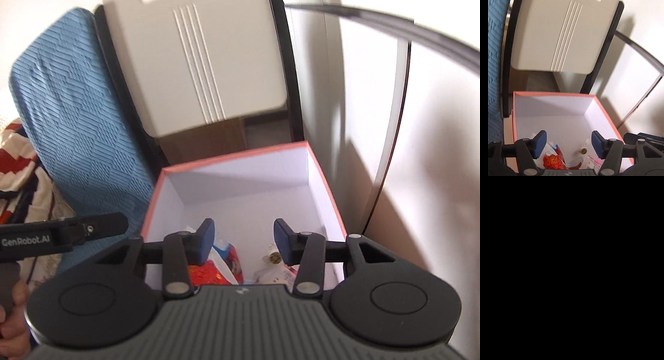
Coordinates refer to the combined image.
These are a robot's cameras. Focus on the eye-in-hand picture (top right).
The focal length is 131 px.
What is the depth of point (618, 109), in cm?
53.0
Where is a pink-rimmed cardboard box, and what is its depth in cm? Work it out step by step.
Pixel: (552, 94)
Edges: (566, 163), (568, 93)
Apparent size = √((568 − 566)² + (163 − 93)²) = 70 px
Physical size ≈ 24.3 cm
Distance from the camera = focal length × physical size ÷ apparent size = 131 × 24.3 ÷ 70 = 45.5 cm
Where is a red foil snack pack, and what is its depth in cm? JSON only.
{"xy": [553, 161], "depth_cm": 30.0}
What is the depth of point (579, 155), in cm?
42.3
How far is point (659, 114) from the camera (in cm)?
36.5
